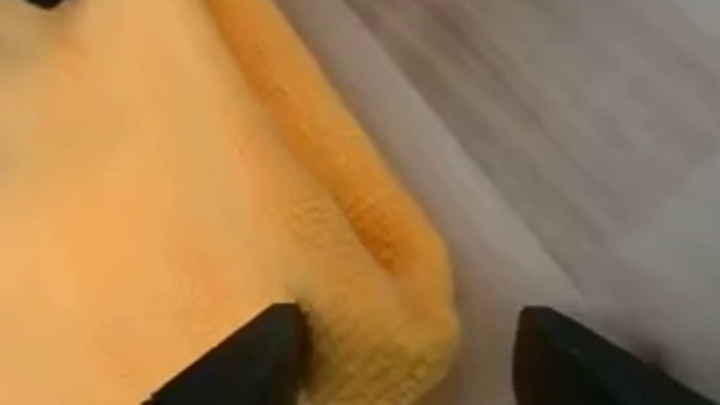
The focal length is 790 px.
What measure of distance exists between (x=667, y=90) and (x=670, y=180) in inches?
0.45

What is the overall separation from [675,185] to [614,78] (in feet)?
0.054

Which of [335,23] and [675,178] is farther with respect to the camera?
[335,23]

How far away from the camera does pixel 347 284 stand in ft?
0.396

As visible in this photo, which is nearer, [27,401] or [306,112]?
[306,112]

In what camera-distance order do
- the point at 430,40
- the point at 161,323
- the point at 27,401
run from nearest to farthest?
the point at 430,40
the point at 161,323
the point at 27,401

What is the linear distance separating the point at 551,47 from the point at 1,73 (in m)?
0.141

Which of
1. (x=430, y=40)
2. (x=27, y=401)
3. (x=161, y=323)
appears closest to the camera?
(x=430, y=40)

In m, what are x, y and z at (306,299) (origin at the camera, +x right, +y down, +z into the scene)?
(-0.009, 0.015, 0.124)

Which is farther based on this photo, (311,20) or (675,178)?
(311,20)

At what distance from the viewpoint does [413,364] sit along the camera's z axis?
0.380ft

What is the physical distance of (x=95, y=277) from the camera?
162 millimetres

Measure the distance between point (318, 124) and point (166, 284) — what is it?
44 mm

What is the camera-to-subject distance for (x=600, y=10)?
10.8 cm

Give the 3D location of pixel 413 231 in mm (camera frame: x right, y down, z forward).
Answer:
(8, 5, 123)

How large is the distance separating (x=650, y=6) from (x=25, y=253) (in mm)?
143

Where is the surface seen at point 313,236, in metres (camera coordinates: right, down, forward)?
(-0.007, 0.005, 0.125)

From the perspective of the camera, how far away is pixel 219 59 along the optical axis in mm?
143

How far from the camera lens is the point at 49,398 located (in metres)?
0.170

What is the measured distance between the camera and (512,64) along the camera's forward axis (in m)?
0.116

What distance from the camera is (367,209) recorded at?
12.7 centimetres

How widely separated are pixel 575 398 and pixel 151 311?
9.2cm

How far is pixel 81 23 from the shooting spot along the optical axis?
0.169 metres
